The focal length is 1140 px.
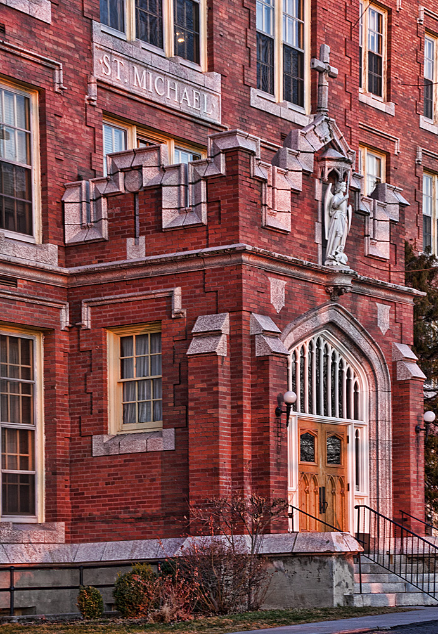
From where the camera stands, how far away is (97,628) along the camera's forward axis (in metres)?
14.5

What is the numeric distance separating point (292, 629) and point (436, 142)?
19.4 metres

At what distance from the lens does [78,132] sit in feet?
64.4

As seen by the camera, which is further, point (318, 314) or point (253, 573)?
point (318, 314)

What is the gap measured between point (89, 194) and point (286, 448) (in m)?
5.35

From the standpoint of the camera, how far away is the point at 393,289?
825 inches

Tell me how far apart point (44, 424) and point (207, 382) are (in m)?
3.10

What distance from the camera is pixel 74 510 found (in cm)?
1846

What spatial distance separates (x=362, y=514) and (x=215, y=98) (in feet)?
28.0

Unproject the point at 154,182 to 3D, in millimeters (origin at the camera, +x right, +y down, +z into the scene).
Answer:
(-1023, -2152, 18286)

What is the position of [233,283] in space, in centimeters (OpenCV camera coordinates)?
(22, -51, 1747)

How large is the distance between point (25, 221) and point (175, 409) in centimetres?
405

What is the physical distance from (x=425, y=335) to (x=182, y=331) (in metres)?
7.91

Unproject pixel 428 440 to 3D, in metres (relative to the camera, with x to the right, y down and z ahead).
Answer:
(4.24, 2.50, 23.18)

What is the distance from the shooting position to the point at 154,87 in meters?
21.2

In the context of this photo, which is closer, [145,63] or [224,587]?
[224,587]

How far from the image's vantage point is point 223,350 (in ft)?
56.7

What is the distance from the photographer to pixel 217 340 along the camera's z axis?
17.3 meters

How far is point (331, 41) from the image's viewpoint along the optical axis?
2559cm

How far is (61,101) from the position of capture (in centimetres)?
1935
